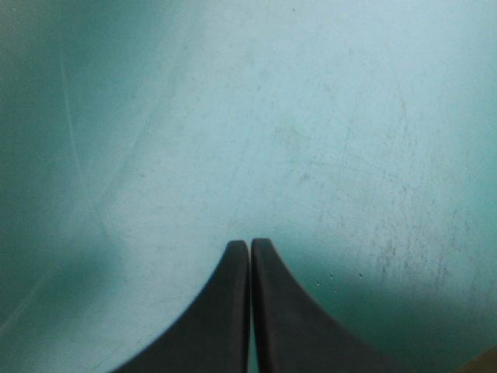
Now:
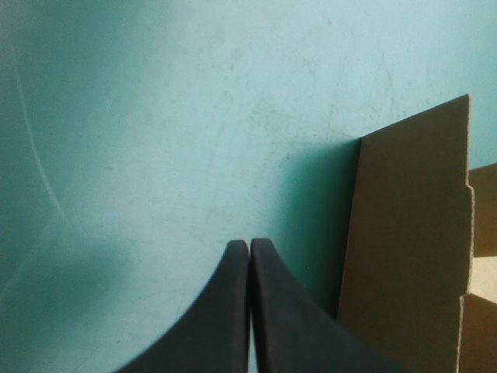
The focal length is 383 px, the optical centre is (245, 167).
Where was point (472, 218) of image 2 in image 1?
moved
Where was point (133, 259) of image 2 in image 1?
[157, 263]
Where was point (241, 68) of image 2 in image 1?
[267, 89]
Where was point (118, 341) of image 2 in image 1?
[139, 342]
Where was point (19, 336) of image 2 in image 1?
[49, 331]
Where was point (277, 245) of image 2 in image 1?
[291, 260]
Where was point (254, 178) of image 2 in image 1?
[273, 194]
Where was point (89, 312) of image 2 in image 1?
[115, 312]
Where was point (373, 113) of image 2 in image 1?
[387, 139]
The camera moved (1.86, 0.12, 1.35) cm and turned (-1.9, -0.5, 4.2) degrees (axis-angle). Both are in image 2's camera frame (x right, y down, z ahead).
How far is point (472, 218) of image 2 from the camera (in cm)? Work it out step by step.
In image 1: it moved, so can't triangulate
Depth ~ 20.5 cm
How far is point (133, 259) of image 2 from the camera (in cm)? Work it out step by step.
In image 1: (157, 263)
Lens distortion: small
With the camera's turn undone = (157, 263) rotated by (1.9, 0.5, -4.2) degrees = (168, 255)
Disparity in x = 168 - 133 = 35 px
Pixels from centre = 168 - 245 = -77 px
Depth = (focal length * move right - pixels from centre * move ahead) / disparity = (383 * 1.86 - (-77) * 1.35) / 35 = (712.38 - (-103.95)) / 35 = 816.33 / 35 = 23.3 cm
